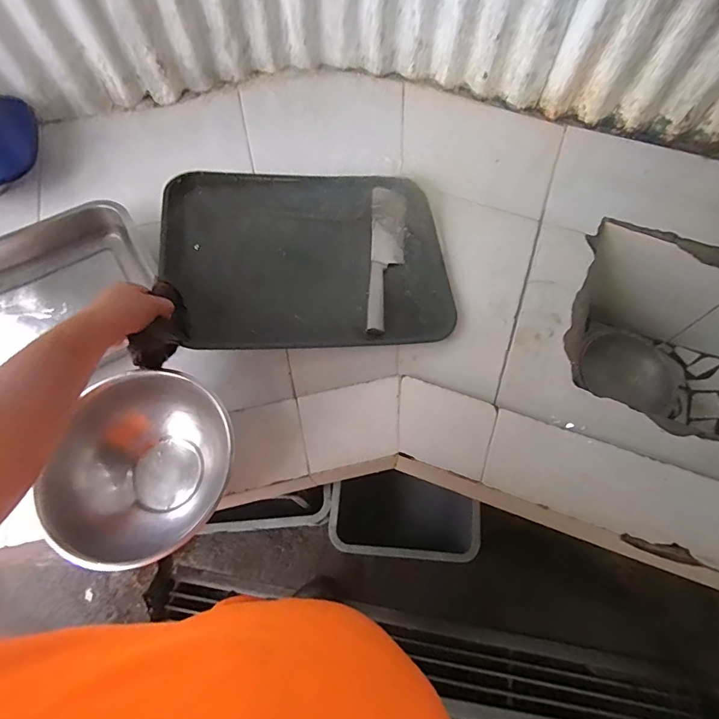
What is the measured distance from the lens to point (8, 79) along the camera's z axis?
83.8 cm

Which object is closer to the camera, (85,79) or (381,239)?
(381,239)

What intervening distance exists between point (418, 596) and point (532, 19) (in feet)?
4.77

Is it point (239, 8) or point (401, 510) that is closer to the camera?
point (239, 8)

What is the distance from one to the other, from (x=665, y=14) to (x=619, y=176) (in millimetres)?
252

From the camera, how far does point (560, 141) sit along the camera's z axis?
2.966 ft

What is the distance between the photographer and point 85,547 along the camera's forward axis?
486 mm

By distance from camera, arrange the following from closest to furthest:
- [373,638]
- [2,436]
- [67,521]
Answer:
[2,436], [373,638], [67,521]

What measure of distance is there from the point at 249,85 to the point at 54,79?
1.222 feet

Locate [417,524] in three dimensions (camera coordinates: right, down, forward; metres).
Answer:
(0.183, 0.525, 1.390)

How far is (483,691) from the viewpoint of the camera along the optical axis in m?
1.24

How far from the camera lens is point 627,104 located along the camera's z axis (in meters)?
0.86

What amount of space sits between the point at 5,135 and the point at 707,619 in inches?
83.19

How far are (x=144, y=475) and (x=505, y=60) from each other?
38.93 inches

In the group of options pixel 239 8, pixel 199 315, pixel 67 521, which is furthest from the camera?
pixel 239 8

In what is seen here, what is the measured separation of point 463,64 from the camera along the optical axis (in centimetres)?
90.2

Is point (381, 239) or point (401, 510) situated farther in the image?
point (401, 510)

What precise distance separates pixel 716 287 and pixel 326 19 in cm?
95.5

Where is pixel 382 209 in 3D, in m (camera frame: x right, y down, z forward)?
(0.042, -0.272, 0.788)

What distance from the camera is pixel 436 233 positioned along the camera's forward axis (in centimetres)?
78.6

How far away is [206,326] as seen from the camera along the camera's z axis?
62.0cm

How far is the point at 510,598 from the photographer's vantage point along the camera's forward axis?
1.31 meters

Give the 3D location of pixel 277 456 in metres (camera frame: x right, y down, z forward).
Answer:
(-0.116, 0.137, 0.616)
